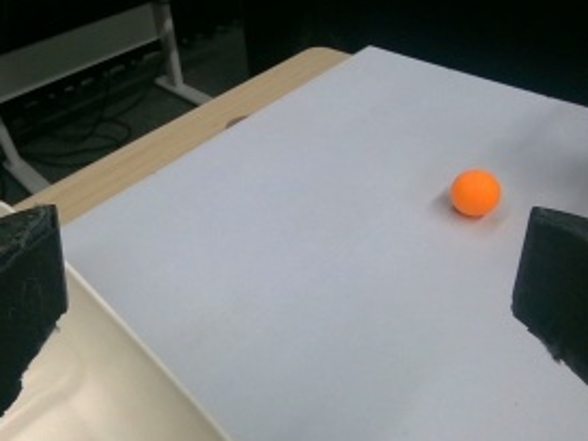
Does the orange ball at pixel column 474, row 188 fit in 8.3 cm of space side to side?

yep

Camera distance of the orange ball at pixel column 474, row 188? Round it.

0.39 m

